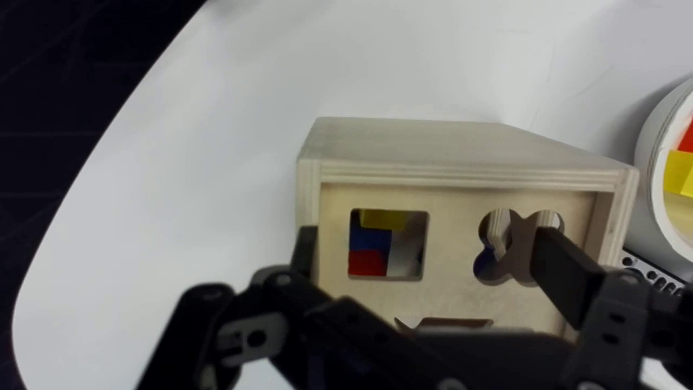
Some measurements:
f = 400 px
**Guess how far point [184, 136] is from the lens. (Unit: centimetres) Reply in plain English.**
The depth is 28.6 centimetres.

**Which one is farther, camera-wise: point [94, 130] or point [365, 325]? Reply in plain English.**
The farther one is point [94, 130].

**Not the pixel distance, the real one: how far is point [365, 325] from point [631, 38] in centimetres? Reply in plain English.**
Around 30.6 centimetres, point to point.

